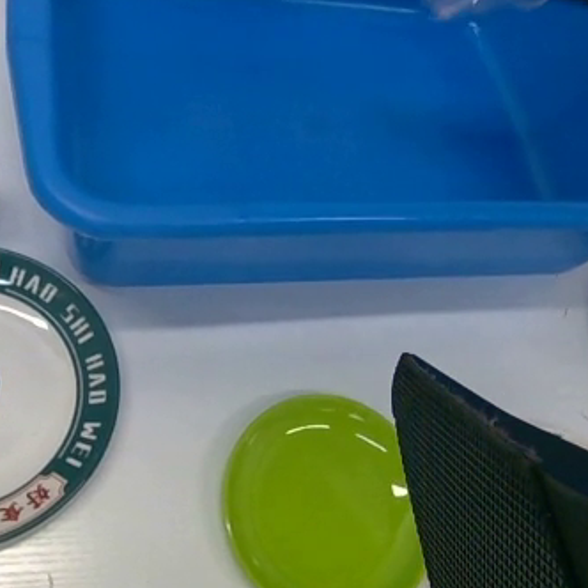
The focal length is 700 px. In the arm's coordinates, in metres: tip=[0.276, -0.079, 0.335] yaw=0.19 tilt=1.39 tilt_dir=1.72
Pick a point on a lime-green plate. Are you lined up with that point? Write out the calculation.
Lime-green plate: pixel (317, 503)
Where the gripper would land if it went straight down: (79, 563)
Offset right in the image ≈ 0.155 m
Offset up in the image ≈ 0.043 m
Image right, in the arm's axes = (cos(yaw), sin(yaw)) = (cos(0.19), sin(0.19)) = (0.982, 0.189)
Image up, in the arm's axes = (-sin(yaw), cos(yaw)) = (-0.189, 0.982)
Move = offset right × image right + offset up × image up = 0.155 × (0.982, 0.189) + 0.043 × (-0.189, 0.982) = (0.144, 0.072) m
Target = tip + move = (0.276, -0.079) + (0.144, 0.072) = (0.420, -0.007) m
Length of the move = √(0.144² + 0.072²) = 0.161 m
Lined up (within 0.02 m)? 0.161 ≥ 0.02, so no
